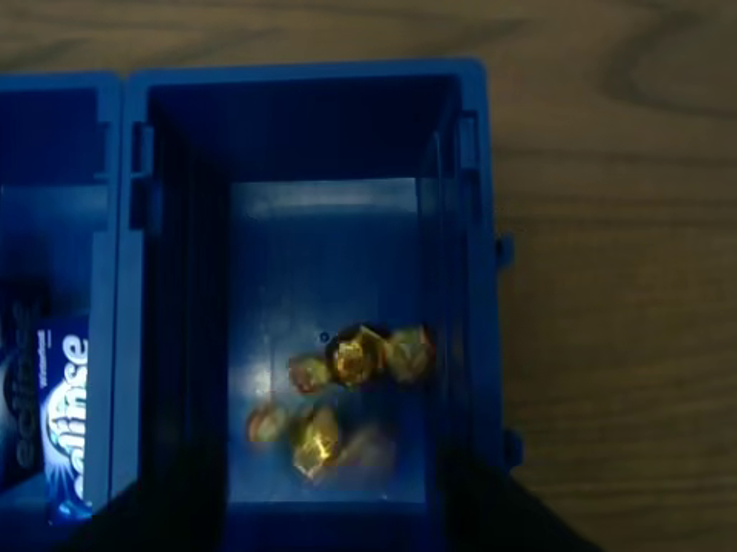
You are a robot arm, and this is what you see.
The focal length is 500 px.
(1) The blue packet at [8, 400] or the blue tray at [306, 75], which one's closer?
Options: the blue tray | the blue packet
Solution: the blue tray
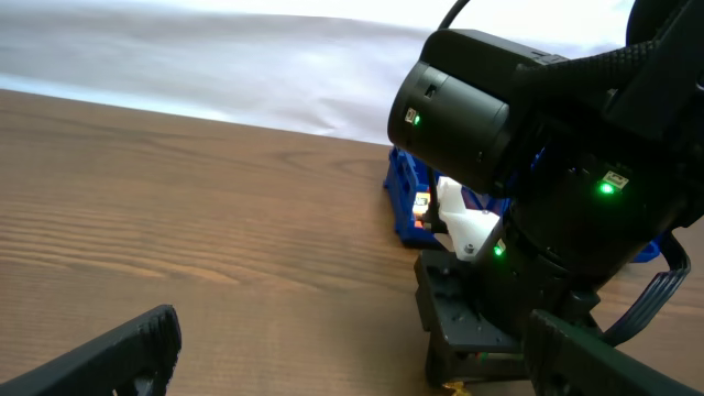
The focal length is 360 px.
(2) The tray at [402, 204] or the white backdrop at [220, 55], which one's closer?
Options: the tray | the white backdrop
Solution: the tray
